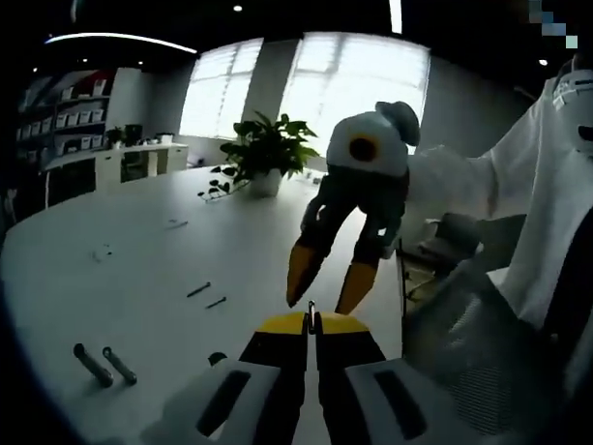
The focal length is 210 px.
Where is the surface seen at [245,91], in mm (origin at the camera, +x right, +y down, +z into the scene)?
(-827, -2036, 2646)

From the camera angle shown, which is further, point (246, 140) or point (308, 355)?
point (246, 140)

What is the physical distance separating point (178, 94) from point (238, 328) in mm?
4740

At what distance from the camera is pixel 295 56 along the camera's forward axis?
211.6 cm

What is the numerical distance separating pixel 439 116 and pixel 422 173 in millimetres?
2373

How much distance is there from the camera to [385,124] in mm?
145

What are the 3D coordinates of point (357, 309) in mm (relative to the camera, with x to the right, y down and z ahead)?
(109, 158, 336)

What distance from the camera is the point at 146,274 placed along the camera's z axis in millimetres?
304

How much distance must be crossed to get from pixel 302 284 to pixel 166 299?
0.26 metres

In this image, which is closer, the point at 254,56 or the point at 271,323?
the point at 271,323

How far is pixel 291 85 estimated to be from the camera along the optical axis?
90.72 inches

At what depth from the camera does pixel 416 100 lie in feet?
5.84

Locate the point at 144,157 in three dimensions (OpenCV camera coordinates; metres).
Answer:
(-2.759, -1.164, 2.799)

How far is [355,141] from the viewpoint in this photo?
0.16 meters

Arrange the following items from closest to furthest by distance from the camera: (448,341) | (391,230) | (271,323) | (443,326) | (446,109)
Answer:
(271,323)
(391,230)
(448,341)
(443,326)
(446,109)

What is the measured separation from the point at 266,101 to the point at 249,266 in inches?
107.29

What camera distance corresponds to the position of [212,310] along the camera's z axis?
0.28 metres

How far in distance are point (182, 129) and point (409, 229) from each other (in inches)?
170.42

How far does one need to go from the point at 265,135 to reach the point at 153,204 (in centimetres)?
51.7

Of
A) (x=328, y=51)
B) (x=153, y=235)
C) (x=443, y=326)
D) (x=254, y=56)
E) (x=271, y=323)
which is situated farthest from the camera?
(x=254, y=56)

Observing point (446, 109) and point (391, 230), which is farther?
point (446, 109)

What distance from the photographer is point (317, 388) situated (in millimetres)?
189

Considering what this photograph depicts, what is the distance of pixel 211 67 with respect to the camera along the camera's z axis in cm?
276.2
